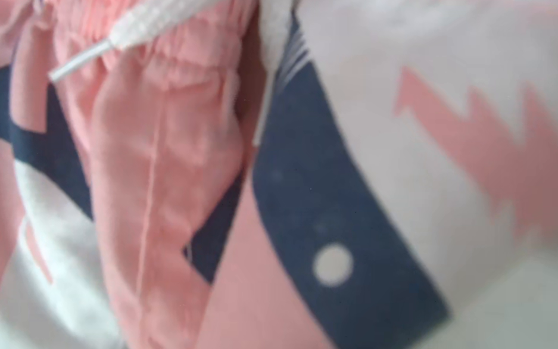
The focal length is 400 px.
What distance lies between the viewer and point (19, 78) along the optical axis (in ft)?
0.261

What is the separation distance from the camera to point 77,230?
0.282 ft

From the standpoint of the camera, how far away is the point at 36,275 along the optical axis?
0.303ft

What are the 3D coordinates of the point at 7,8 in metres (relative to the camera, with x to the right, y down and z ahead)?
(-0.076, -0.043, 0.094)

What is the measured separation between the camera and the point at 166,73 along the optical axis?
0.069 metres

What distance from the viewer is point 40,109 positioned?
82mm

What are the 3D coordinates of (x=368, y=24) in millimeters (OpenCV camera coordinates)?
(12, -20, 59)

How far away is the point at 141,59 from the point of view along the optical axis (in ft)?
0.221

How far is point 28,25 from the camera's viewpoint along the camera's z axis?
0.080m

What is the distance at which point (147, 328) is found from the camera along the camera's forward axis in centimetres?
7.4

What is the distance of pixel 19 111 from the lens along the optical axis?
8.1cm

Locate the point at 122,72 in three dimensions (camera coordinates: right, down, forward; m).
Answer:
(-0.028, -0.017, 0.067)
